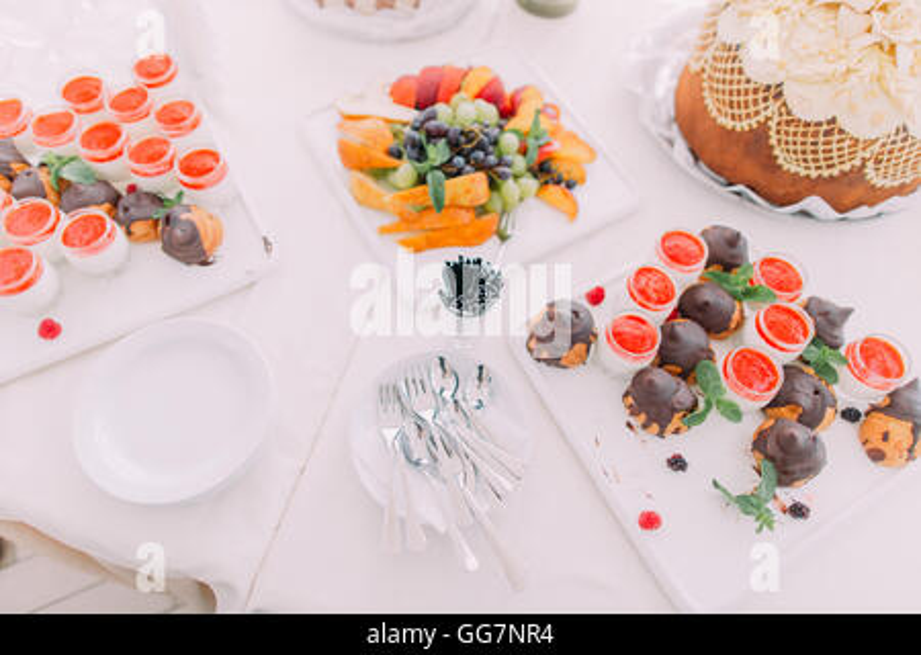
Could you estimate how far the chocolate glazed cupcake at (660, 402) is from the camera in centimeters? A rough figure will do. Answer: 69 cm, roughly.
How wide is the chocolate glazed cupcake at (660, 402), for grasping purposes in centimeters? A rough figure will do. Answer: Around 6 cm, I'd say.
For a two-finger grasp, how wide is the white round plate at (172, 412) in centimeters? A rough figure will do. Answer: Around 19 cm across.
